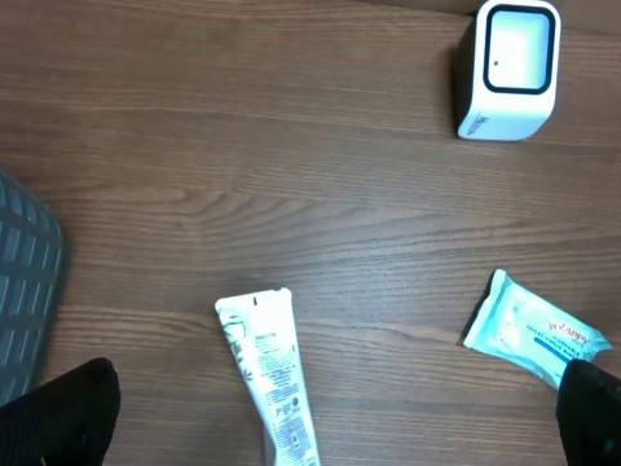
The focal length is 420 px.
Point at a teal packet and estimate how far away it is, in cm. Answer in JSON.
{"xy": [524, 330], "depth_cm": 40.8}
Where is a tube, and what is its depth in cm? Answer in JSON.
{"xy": [254, 315], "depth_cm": 38.3}
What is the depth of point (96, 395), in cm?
8.6
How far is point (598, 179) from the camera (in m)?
0.481
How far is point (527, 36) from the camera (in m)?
0.416
